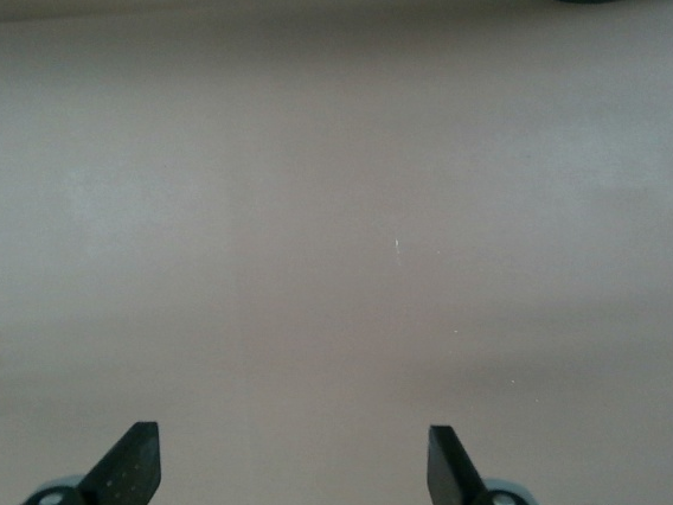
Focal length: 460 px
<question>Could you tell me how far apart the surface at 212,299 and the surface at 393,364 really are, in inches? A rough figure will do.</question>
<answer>About 10 inches.</answer>
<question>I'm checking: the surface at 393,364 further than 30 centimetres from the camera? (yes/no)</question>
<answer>Yes.</answer>
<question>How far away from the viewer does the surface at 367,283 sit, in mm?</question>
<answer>About 591 millimetres.</answer>
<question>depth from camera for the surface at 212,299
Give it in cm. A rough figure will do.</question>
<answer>About 59 centimetres.</answer>
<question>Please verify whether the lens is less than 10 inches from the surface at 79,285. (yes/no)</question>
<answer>No.</answer>
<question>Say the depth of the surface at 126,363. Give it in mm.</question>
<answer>About 592 millimetres.</answer>
